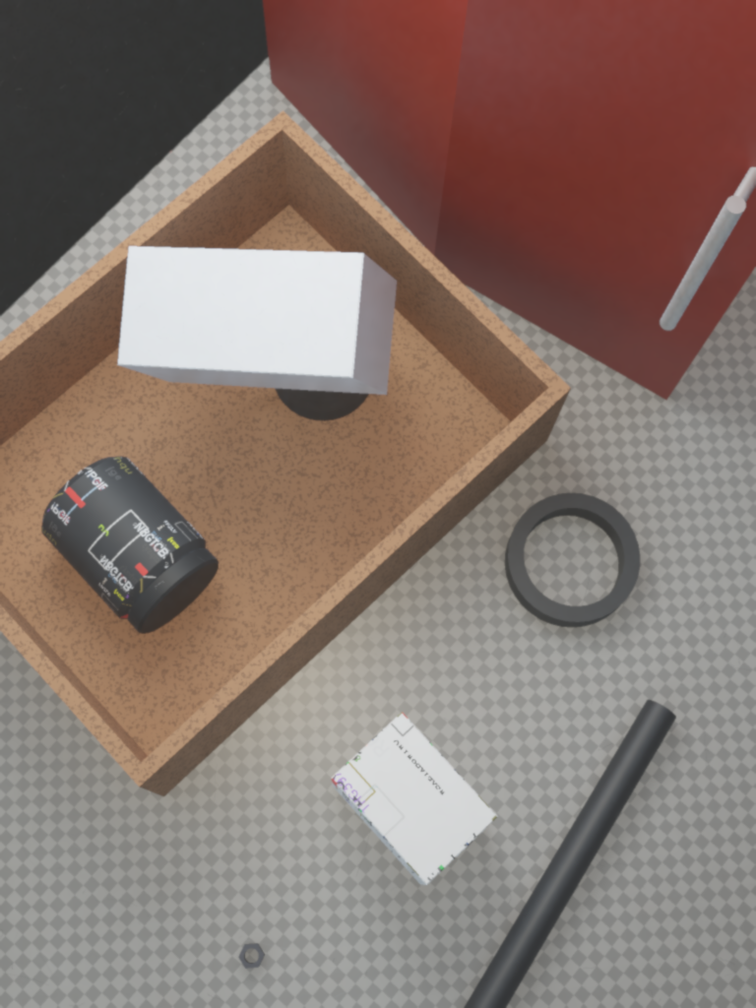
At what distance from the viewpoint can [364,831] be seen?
982 millimetres

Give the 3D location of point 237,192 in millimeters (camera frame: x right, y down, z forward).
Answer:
(-106, -236, 1023)

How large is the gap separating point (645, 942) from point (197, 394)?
1.743ft

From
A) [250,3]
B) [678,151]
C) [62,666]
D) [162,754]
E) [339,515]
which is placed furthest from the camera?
[250,3]

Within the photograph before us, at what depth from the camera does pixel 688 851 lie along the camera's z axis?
0.983 meters

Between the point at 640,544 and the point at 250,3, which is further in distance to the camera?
the point at 250,3

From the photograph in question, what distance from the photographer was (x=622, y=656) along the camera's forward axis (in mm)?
1020

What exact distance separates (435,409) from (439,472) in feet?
0.171

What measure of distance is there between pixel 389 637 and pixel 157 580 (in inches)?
7.34

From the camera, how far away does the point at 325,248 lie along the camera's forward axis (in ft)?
3.611

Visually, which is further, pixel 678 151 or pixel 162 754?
pixel 162 754

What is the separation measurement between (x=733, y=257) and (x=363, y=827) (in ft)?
1.560

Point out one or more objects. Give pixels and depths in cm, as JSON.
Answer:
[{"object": "nut", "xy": [245, 961], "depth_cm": 94.9}, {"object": "box", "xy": [258, 318], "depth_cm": 87.5}]

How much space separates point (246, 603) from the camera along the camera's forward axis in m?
1.022

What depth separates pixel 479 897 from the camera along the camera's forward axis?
971mm

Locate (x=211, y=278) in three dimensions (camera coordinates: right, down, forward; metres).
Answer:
(-0.110, -0.148, 0.885)

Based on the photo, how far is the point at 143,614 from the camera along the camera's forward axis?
949mm

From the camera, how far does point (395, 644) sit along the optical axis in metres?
1.019
